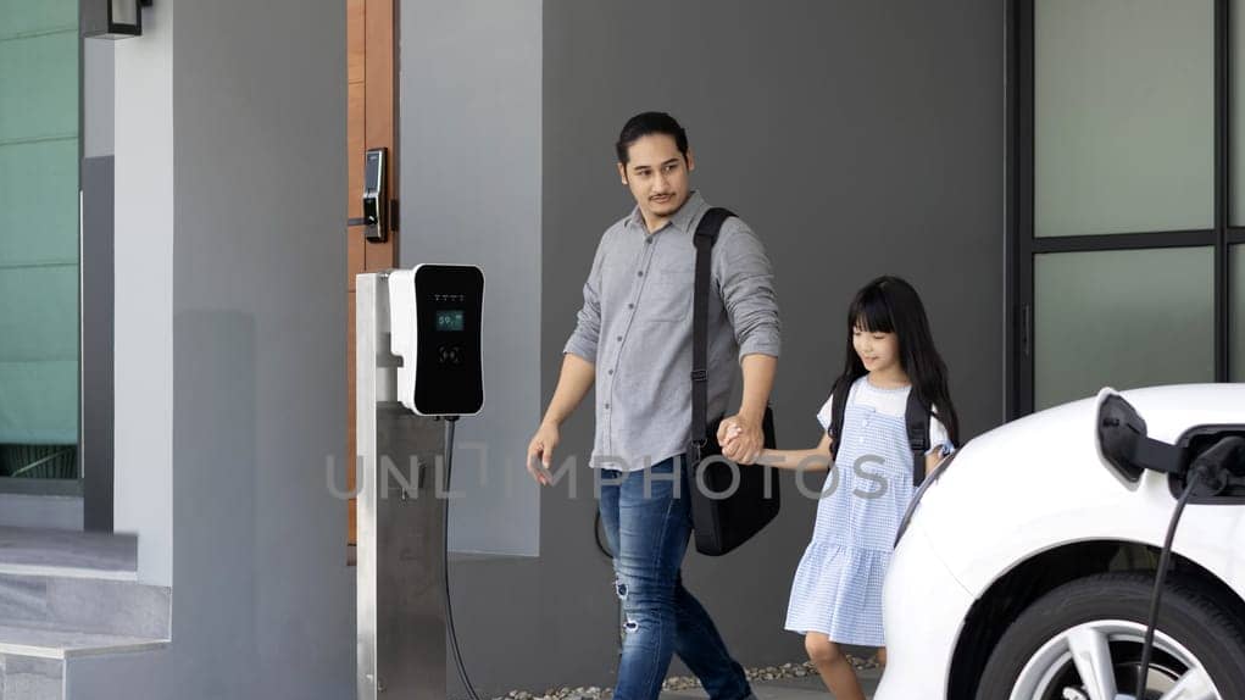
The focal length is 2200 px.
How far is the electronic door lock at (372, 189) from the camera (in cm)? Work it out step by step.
Endpoints: (370, 148), (374, 244)
True size ≈ 35.3 cm
Size in the image = sqrt((374 - 370)^2 + (244 - 148)^2) = 96 px
Depth = focal length * true size / size in the image = 2200 * 35.3 / 96 = 809.0 cm
